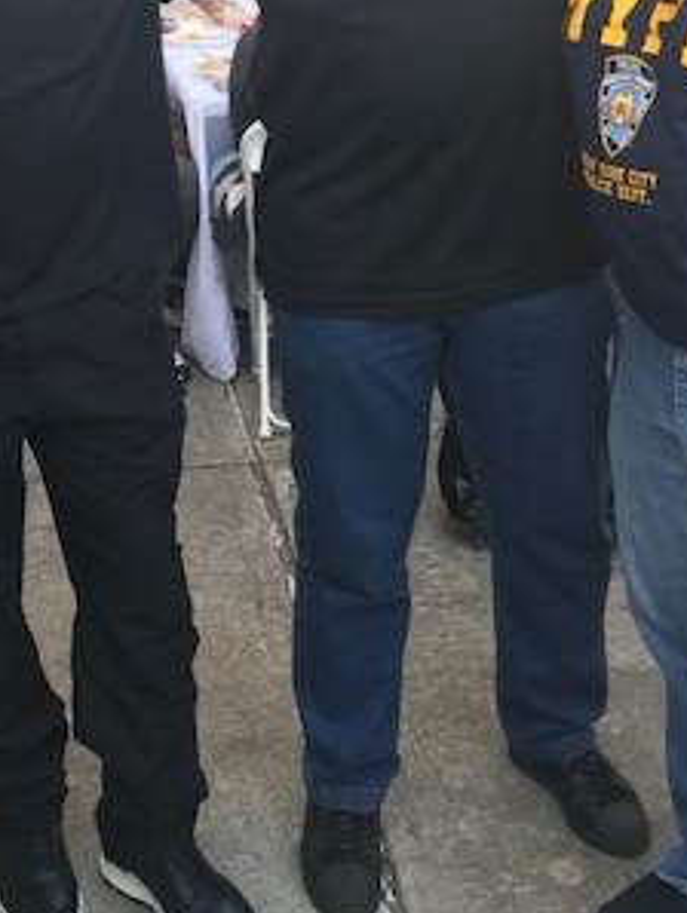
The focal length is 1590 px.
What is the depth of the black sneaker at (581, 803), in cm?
233.7
